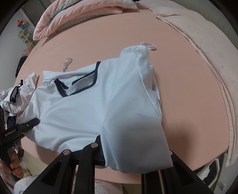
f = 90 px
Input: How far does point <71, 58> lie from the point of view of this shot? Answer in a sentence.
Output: It's roughly 23.9cm from the lens.
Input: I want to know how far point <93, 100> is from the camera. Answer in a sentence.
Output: I'd say 15.8cm.
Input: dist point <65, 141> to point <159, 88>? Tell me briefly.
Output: Roughly 20.7cm in a straight line.
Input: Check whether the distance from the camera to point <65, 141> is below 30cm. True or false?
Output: true
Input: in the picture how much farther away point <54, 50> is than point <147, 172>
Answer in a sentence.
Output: That's about 30.1cm.
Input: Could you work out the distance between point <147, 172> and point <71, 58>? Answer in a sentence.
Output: The distance is about 32.1cm.
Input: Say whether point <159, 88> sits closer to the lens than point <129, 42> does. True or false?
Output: true
